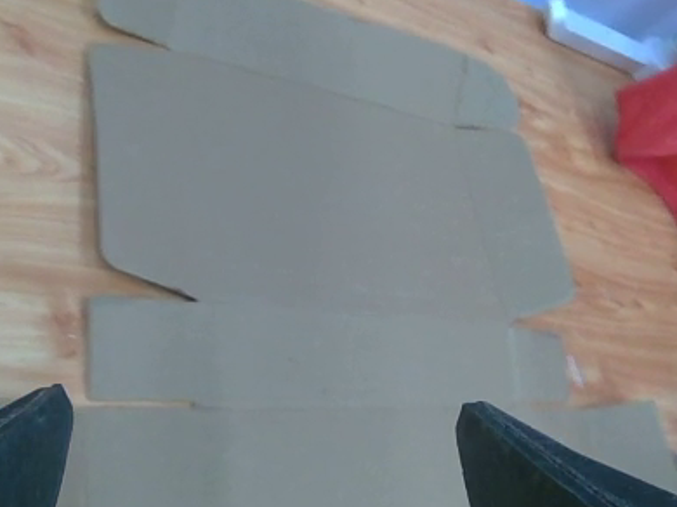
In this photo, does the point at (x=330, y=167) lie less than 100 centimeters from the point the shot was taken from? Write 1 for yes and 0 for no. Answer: 1
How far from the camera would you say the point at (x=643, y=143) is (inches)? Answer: Around 27.2 inches.
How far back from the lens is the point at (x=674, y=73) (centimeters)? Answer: Around 65.9 centimeters.
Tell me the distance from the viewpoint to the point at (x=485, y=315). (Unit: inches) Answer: Around 20.6 inches.
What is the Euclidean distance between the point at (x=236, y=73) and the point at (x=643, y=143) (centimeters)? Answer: Around 41.7 centimeters.
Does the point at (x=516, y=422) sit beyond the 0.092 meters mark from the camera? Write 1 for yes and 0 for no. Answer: 1
